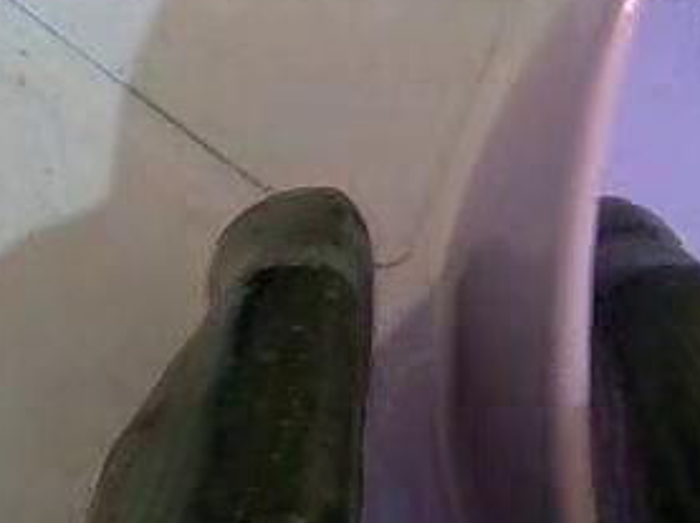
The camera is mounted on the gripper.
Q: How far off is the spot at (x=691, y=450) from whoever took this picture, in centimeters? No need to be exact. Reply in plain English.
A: The distance from the camera to the spot at (x=691, y=450) comes out to 6 cm.
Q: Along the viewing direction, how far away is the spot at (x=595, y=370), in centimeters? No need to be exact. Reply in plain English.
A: The depth of the spot at (x=595, y=370) is 7 cm.
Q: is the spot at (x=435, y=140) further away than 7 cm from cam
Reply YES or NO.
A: YES
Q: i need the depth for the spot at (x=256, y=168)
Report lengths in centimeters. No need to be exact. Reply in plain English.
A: Seen from the camera, the spot at (x=256, y=168) lies at a depth of 13 cm.
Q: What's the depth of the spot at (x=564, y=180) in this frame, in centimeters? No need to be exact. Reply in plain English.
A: The photo places the spot at (x=564, y=180) at a depth of 7 cm.
